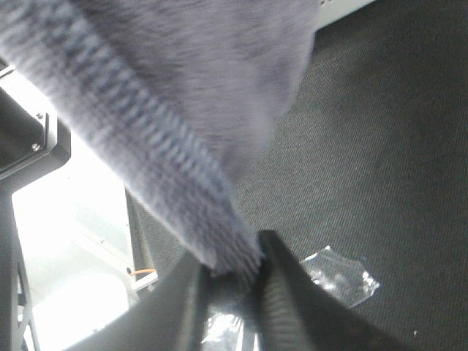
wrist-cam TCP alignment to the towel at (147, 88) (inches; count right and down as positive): -0.9, -2.2
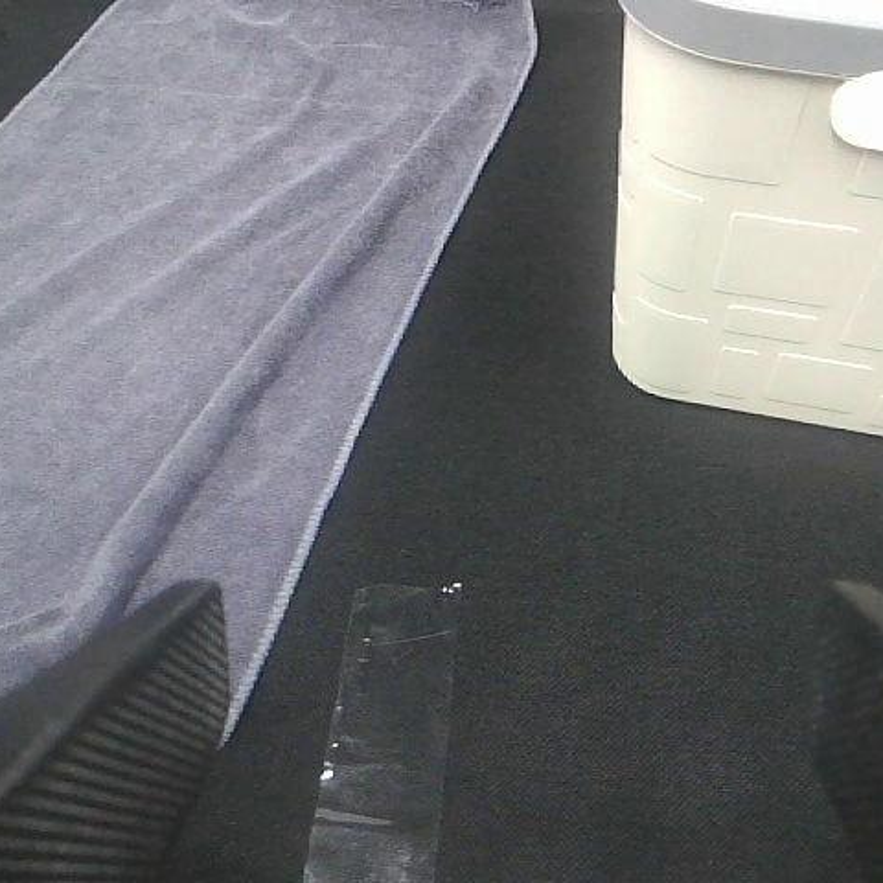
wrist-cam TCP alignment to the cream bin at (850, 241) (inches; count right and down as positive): +5.1, -0.3
